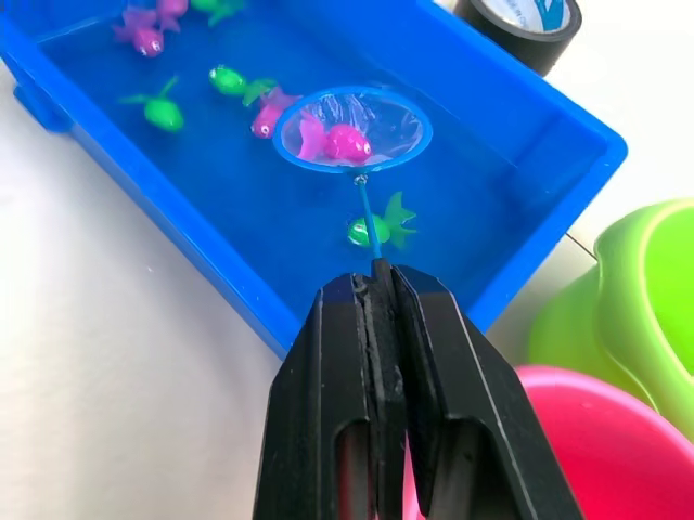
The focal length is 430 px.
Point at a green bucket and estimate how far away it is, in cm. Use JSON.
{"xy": [618, 327], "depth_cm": 16.2}
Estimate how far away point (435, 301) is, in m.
0.072
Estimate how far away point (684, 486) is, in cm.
14.0
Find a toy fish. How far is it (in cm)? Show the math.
Pixel: (345, 143)
Edges: (302, 135), (368, 139)
Size in pixels = √((368 - 302)² + (139 - 135)²) = 66 px
True size ≈ 3.1 cm
Distance = focal length · true size / size in pixels = 430 · 3.1 / 66 = 20.2 cm
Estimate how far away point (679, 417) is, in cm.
14.0
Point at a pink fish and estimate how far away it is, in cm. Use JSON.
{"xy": [275, 102], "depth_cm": 25.1}
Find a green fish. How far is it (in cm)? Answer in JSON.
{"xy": [388, 226], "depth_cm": 23.4}
